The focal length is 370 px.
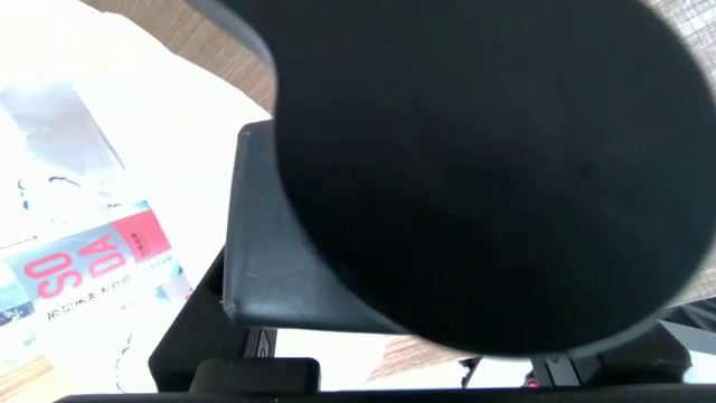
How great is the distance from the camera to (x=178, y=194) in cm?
24.0

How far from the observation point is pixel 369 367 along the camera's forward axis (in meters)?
0.280

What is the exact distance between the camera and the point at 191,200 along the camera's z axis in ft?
0.782

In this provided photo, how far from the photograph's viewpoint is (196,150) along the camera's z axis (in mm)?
244

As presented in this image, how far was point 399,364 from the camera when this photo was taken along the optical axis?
0.927ft
